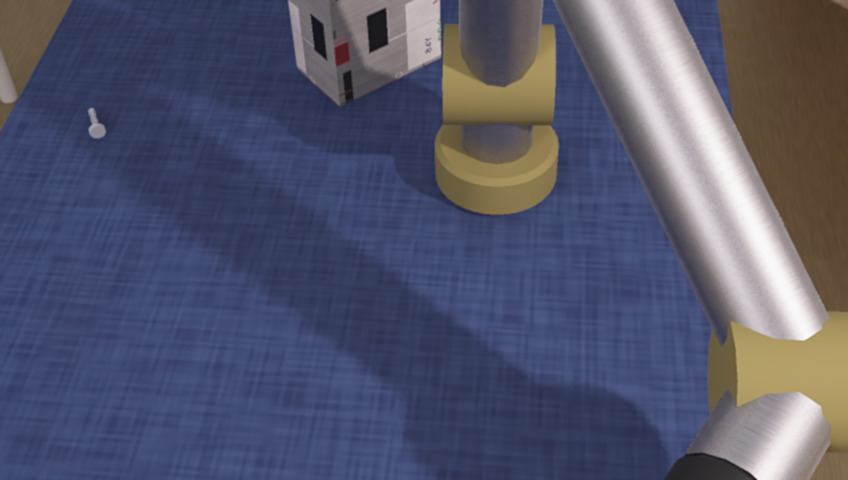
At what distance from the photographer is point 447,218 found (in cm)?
79.8

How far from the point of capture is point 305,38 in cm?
88.0

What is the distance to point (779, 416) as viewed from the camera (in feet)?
1.636

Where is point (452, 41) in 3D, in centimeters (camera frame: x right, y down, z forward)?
(1.8, -12.8, 73.3)

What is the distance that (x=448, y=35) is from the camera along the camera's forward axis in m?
0.738

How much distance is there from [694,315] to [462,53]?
0.225m

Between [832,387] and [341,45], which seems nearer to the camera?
[832,387]

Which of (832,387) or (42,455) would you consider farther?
(42,455)

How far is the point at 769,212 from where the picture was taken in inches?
20.61

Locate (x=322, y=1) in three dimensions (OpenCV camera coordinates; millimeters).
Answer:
(-74, -174, 825)

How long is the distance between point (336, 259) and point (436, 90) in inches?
7.63

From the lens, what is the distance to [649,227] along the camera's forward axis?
2.581 ft

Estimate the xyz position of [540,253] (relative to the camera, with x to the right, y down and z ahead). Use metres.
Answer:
(0.079, 0.009, 0.772)

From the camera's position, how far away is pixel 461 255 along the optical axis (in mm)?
773

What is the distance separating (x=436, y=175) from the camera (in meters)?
0.816

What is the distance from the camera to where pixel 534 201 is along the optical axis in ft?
2.612

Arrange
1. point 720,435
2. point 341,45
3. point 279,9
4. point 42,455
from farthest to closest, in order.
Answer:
point 279,9
point 341,45
point 42,455
point 720,435

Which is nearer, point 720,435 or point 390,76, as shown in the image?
point 720,435

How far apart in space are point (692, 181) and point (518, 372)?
0.223m

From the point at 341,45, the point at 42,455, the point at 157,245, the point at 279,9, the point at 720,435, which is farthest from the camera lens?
the point at 279,9

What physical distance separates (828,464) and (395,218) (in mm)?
873

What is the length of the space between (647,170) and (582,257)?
241 millimetres

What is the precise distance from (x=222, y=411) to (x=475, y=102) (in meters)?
0.253
